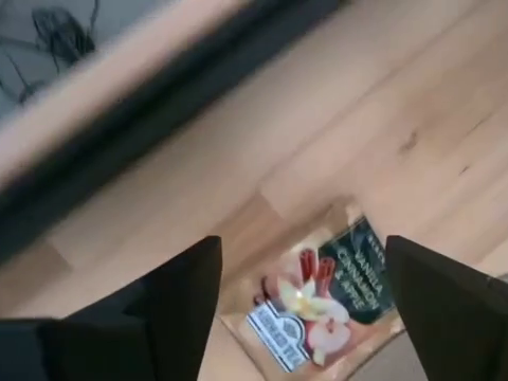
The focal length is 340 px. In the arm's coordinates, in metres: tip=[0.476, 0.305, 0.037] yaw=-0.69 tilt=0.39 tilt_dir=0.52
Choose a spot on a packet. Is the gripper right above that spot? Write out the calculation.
Packet: pixel (308, 313)
Spot straight below the gripper: (286, 239)
Error right in the image ≈ 0.010 m
Error up in the image ≈ -0.032 m
Image right, in the arm's axes = (cos(yaw), sin(yaw)) = (cos(-0.69), sin(-0.69)) = (0.771, -0.637)
Image up, in the arm's axes = (-sin(yaw), cos(yaw)) = (0.637, 0.771)
Move = error right · image right + error up · image up = 0.010 · (0.771, -0.637) + (-0.032) · (0.637, 0.771) = (-0.013, -0.031) m
New position = tip + move = (0.476, 0.305) + (-0.013, -0.031) = (0.463, 0.274) m
Length of the move = √((-0.013)² + (-0.031)²) = 0.034 m
Lined up (within 0.02 m)? 0.034 ≥ 0.02, so no
